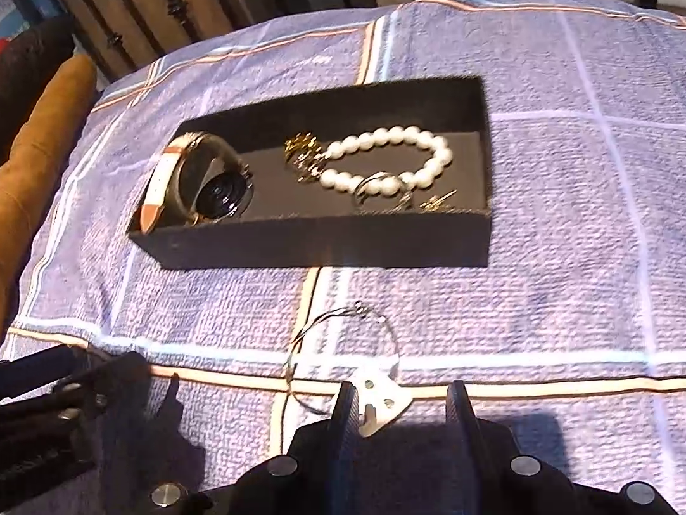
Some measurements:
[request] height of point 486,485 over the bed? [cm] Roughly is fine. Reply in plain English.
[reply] It's 7 cm up.
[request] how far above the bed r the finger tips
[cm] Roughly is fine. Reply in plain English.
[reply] The tips are 3 cm up.
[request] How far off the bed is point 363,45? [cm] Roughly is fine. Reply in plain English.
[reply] It's 3 cm up.
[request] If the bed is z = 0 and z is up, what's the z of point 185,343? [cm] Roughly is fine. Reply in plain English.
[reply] It's 0 cm up.
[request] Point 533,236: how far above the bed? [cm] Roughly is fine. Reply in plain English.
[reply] It's 0 cm up.
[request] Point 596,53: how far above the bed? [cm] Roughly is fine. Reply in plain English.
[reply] It's 2 cm up.
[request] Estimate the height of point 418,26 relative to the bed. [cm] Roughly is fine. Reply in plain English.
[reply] It's 3 cm up.
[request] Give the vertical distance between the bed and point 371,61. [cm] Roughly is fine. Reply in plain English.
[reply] Its height is 2 cm.
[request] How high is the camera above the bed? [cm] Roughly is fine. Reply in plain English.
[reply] The camera is at 16 cm.
